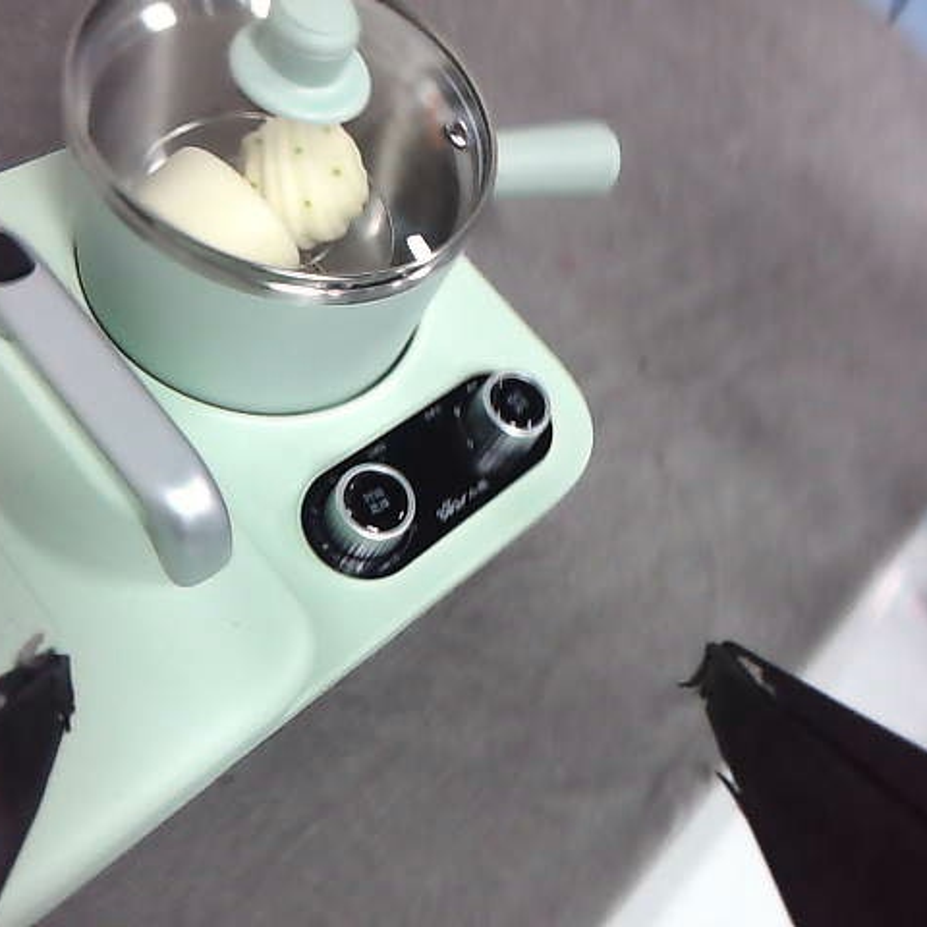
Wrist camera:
Q: How much approach distance remains between the fingertips and the lid knob?
A: 210 mm
Q: I'm trying to aim at the lid knob — tell me the sideways and up/down shift.
A: 32 mm to the left / 94 mm up
